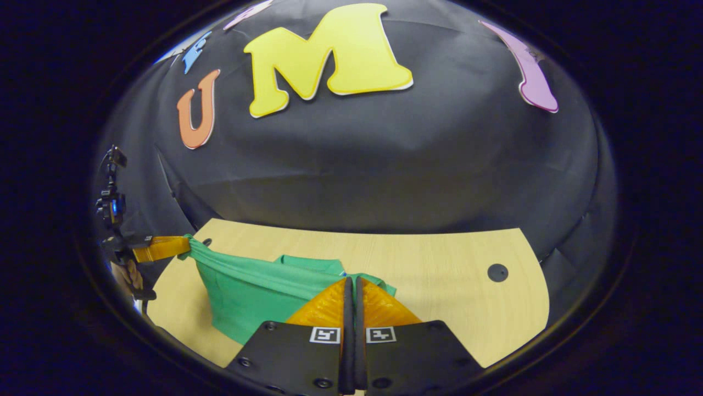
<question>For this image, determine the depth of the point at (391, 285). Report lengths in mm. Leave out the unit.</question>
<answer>296</answer>
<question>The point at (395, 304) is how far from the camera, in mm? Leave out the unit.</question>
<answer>92</answer>
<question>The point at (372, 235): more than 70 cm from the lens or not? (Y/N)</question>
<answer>N</answer>
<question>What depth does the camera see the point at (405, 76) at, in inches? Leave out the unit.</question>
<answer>8.3</answer>
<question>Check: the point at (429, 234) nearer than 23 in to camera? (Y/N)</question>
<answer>Y</answer>
